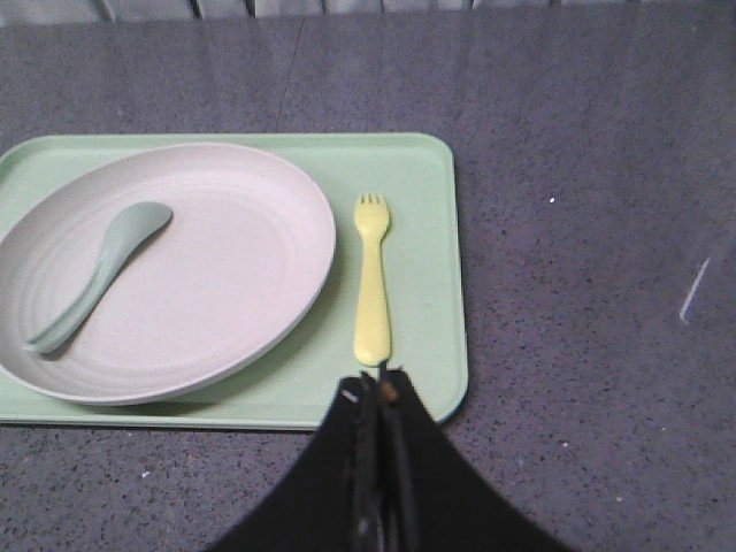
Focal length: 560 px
Q: depth from camera for the point at (511, 248)
A rough figure will do.
A: Approximately 392 mm.
Q: Which sits in front relative to the camera, the fork at (372, 281) or the point at (407, 94)?
A: The fork at (372, 281), I think.
Q: Let me know the depth of the point at (389, 119). A rough figure will do.
A: I'd say 511 mm.
Q: Estimate how far from the lens the point at (713, 283) is. A rough figure will do.
A: Around 362 mm.
